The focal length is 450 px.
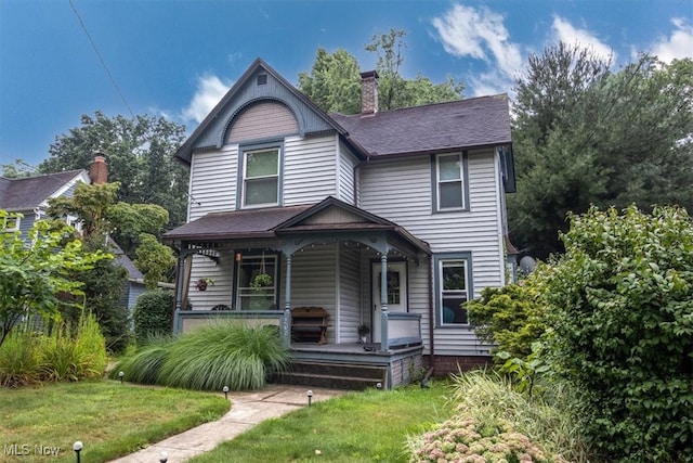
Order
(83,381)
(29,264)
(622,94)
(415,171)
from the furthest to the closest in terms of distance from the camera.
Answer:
(622,94)
(415,171)
(83,381)
(29,264)

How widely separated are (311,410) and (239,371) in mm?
2046

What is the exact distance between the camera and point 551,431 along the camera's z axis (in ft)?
12.1

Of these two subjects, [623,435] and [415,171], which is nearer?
[623,435]

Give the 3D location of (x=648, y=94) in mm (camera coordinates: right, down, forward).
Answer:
(12111, -5479, 17891)

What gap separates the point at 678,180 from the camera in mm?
17422

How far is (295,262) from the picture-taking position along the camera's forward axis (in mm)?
10664

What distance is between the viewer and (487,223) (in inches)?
413

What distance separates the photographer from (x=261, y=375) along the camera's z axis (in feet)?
23.9

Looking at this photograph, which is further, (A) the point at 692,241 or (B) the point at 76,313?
(B) the point at 76,313

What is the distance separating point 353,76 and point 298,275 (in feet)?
61.9

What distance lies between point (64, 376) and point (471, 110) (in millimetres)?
11299

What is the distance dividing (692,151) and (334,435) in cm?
1954

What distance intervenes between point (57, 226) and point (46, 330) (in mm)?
4563

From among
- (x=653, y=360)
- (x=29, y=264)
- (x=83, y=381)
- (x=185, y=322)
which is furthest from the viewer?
(x=185, y=322)

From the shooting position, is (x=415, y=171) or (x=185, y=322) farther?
(x=415, y=171)

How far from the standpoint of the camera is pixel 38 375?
6.94m

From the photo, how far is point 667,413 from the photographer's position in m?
2.97

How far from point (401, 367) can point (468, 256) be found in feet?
11.1

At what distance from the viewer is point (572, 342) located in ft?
11.6

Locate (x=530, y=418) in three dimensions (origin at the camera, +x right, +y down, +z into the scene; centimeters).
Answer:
(158, 161, 384)

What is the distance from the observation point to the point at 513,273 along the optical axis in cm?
1198

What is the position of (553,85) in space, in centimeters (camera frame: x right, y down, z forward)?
(914, -644, 1964)
